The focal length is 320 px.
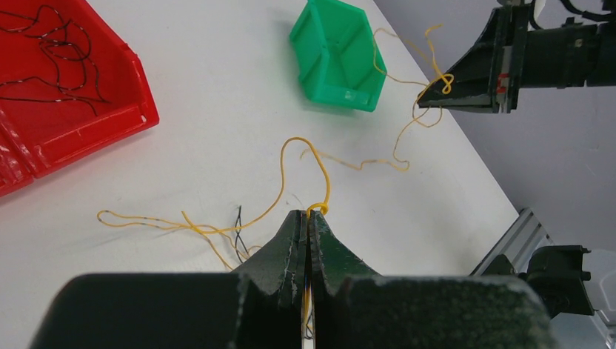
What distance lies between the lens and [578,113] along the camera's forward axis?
0.594 metres

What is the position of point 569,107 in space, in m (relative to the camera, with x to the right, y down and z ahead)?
(0.500, -0.129, 0.601)

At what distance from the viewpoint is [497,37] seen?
0.318 meters

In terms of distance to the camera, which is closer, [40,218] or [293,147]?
[40,218]

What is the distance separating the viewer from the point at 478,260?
21.21 inches

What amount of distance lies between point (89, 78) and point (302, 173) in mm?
265

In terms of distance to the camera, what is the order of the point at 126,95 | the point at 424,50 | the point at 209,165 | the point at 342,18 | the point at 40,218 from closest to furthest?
the point at 40,218 → the point at 126,95 → the point at 209,165 → the point at 342,18 → the point at 424,50

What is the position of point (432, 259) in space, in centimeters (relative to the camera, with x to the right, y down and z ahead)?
(19.0, 13.0, 48.5)

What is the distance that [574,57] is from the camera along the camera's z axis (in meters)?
0.291

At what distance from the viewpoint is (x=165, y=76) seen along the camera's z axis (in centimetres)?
40.2

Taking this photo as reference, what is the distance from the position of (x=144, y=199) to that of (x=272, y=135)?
7.22 inches

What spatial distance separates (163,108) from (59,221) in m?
0.163

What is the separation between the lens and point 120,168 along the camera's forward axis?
32.7cm

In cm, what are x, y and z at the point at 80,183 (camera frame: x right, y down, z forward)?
(-21.5, 0.8, 30.4)

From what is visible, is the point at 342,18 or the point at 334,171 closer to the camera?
the point at 334,171

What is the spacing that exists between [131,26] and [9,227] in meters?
0.275

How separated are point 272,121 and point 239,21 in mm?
189

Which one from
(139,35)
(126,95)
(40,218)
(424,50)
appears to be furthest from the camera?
(424,50)

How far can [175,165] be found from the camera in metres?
0.357

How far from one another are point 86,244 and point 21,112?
14.1 centimetres

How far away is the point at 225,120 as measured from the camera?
1.363 feet

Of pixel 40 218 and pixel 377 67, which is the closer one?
pixel 40 218

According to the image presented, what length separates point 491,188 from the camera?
0.661 metres
